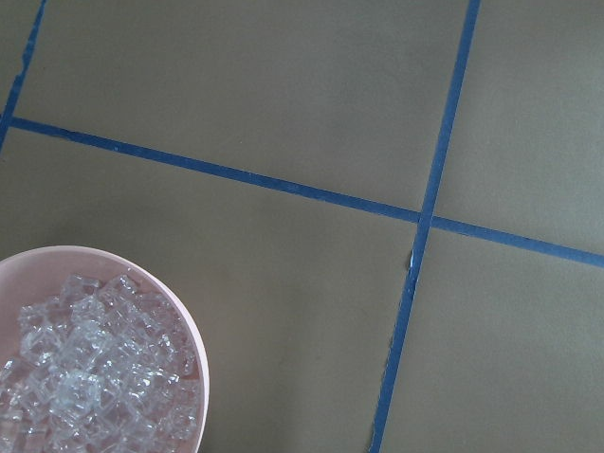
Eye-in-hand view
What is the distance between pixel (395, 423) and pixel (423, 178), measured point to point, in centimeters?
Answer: Roughly 21.2 centimeters.
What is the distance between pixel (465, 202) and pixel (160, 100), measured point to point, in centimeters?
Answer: Roughly 29.4 centimeters.
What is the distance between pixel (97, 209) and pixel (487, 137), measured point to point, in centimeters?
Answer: Roughly 36.1 centimeters.
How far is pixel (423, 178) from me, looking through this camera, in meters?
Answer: Approximately 0.392 meters.
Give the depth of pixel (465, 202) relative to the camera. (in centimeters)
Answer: Approximately 38.8 centimeters.
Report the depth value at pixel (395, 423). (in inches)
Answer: It's about 14.5 inches away.
